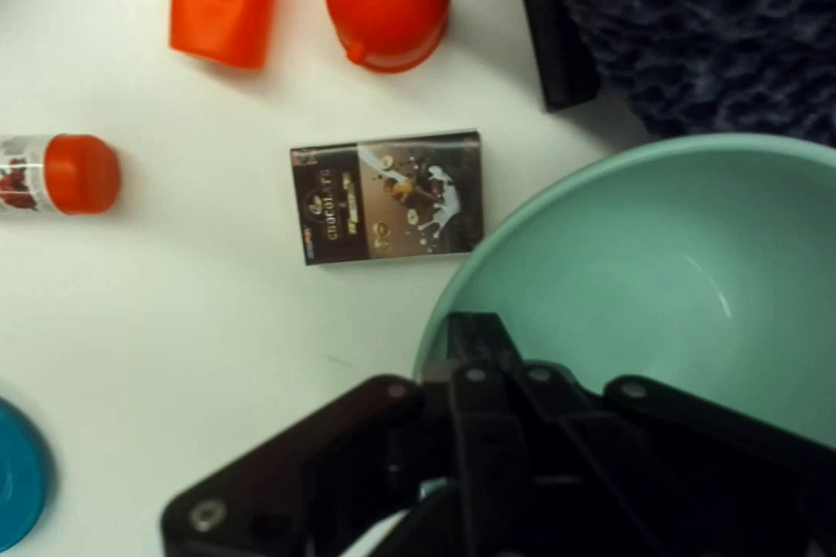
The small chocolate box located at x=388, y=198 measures 0.047 m across.
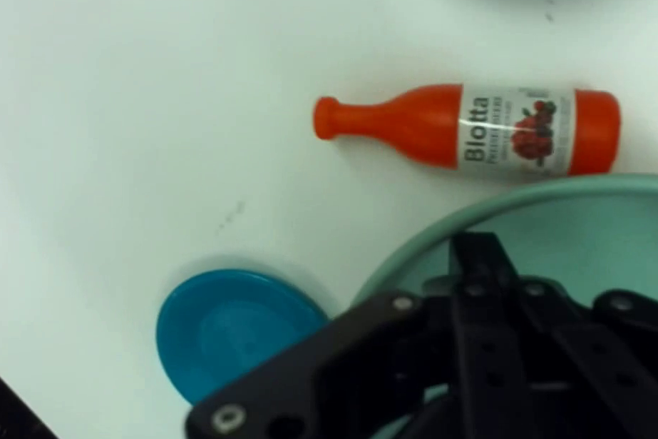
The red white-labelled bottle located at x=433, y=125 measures 0.032 m across.
